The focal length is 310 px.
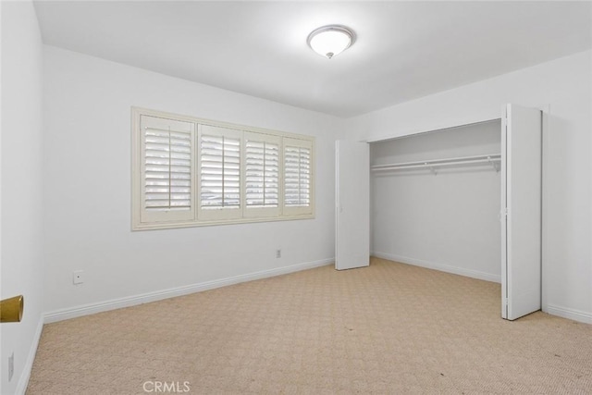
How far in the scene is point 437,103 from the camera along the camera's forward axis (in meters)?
4.09

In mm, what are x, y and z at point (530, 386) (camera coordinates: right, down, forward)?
(1435, 1155, 1926)

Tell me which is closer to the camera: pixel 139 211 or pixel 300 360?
pixel 300 360

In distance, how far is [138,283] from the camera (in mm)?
3322

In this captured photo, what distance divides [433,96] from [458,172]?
117 centimetres

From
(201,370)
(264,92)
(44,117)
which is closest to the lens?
(201,370)

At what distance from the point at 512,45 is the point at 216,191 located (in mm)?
3368

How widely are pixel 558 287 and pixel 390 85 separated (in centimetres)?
273

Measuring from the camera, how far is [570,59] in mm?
2994

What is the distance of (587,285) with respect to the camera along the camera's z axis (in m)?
2.88

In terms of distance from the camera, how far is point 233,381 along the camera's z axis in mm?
1967

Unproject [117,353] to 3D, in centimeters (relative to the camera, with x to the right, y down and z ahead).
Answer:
(-130, 114, 229)

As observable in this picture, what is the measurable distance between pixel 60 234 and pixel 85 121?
1080mm

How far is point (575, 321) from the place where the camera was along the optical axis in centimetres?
288

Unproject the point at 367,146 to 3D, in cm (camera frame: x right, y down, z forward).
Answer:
(115, -81, 503)

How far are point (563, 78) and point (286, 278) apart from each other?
12.3 ft

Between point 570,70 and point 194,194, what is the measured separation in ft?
13.3

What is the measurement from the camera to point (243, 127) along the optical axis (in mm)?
4141

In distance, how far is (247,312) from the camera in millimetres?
3098

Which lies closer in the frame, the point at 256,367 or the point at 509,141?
the point at 256,367

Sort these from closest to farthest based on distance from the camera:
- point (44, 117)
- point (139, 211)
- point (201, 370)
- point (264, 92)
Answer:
point (201, 370) < point (44, 117) < point (139, 211) < point (264, 92)

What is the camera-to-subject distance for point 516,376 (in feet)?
6.61
